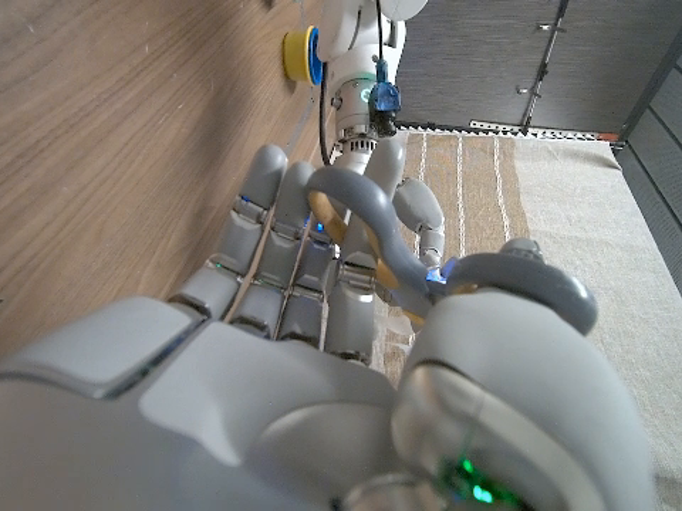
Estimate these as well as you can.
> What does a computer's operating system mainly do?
Manages hardware and runs programs
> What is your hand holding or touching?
An object with looped grey and yellow handles
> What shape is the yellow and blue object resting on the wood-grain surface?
Round, like a short cylinder
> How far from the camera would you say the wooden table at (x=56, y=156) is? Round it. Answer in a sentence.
The z-distance from the camera to the wooden table at (x=56, y=156) is 0.22 metres.
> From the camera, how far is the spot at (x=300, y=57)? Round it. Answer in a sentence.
Along the camera's viewing axis, the spot at (x=300, y=57) is 0.55 metres out.
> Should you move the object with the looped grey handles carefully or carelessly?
Carefully
